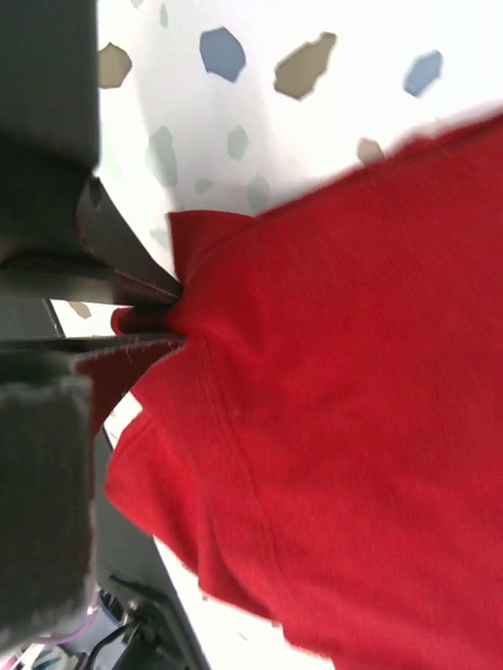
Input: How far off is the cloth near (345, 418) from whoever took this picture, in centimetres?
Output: 14.8cm
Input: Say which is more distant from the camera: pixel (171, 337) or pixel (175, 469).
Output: Pixel (175, 469)
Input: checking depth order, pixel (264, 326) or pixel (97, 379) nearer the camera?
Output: Pixel (97, 379)
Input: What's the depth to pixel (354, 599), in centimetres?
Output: 17.6cm
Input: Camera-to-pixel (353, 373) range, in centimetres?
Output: 13.9cm
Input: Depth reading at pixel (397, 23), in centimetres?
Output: 9.4cm
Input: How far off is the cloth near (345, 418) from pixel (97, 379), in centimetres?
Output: 10.0cm
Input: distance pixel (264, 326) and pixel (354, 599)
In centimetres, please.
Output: 13.0cm
